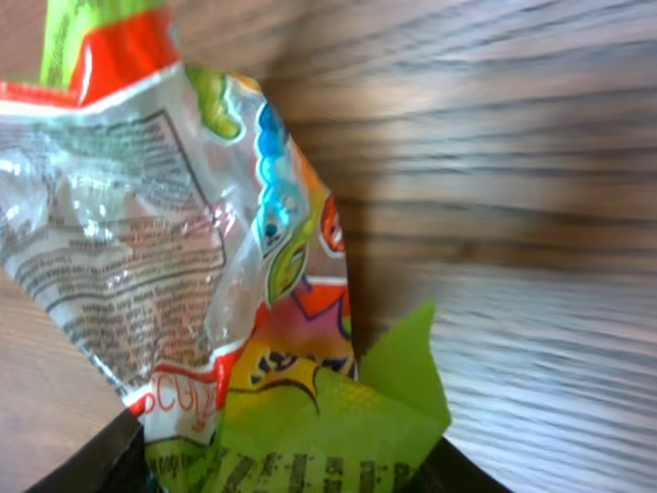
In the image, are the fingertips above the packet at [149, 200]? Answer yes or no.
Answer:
no
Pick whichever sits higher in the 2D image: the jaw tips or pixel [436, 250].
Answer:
pixel [436, 250]
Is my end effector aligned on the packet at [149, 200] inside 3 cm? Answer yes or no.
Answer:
no
